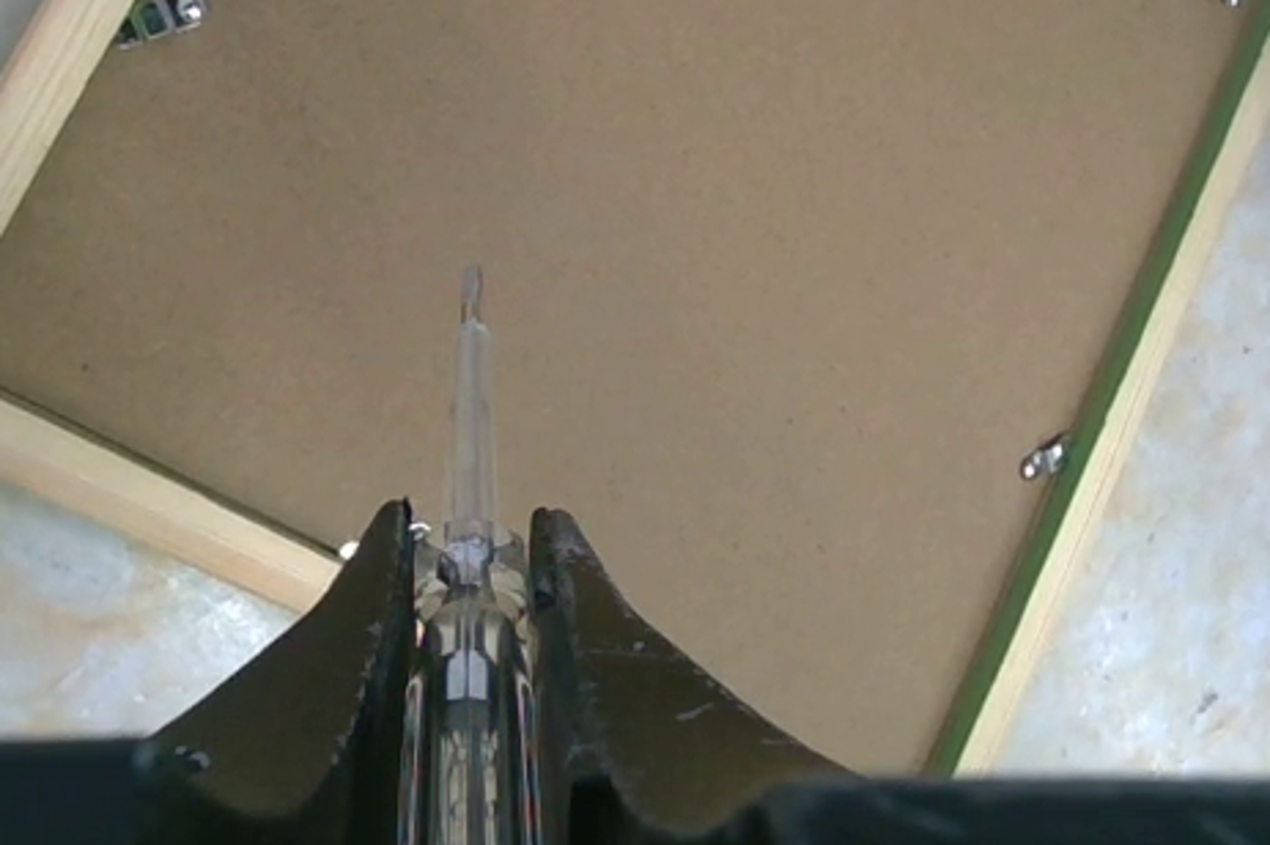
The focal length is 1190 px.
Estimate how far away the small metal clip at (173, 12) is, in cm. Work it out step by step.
Actual span ≈ 2.0 cm
Endpoints: (116, 30), (206, 3)
Span in pixels = √((206 − 116)² + (30 − 3)²) = 94 px
Depth = focal length × actual span ÷ span in pixels = 1190 × 2.0 ÷ 94 = 25.3 cm
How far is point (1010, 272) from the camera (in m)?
0.361
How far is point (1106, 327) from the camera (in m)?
0.380
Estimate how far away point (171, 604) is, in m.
0.275
